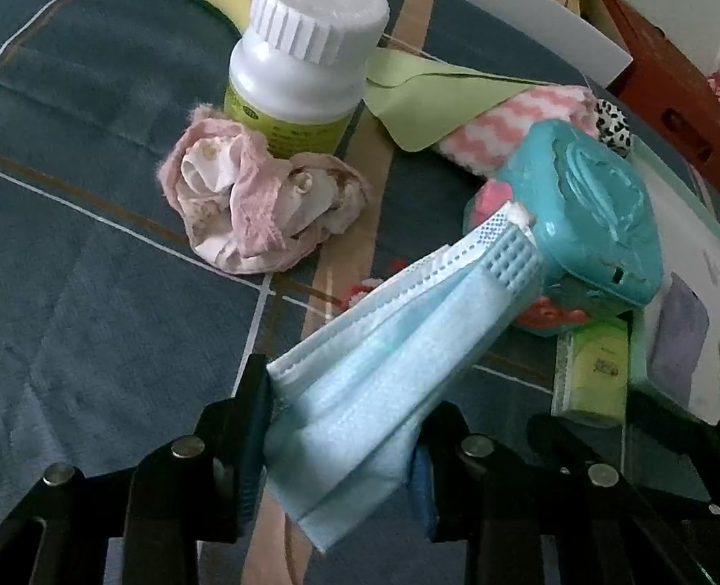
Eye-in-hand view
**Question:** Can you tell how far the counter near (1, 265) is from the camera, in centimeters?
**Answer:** 13.6 centimeters

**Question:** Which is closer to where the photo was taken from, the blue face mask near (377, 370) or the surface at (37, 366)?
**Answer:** the blue face mask near (377, 370)

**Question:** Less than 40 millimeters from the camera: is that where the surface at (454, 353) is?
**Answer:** no

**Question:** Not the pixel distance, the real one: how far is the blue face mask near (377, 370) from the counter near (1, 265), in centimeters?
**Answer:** 16.4 centimeters

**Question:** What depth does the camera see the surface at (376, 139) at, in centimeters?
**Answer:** 22.8 centimeters

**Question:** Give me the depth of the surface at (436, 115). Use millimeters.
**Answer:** 217 millimeters

